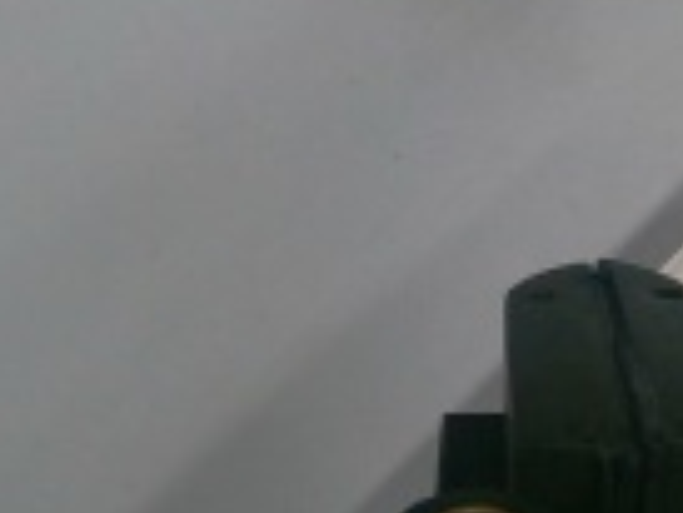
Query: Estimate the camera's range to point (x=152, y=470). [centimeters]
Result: Approximately 18.2 centimeters
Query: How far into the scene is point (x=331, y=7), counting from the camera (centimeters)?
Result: Approximately 22.0 centimeters
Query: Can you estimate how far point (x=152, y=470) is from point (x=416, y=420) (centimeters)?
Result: Approximately 4.4 centimeters
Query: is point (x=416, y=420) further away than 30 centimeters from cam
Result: Nope
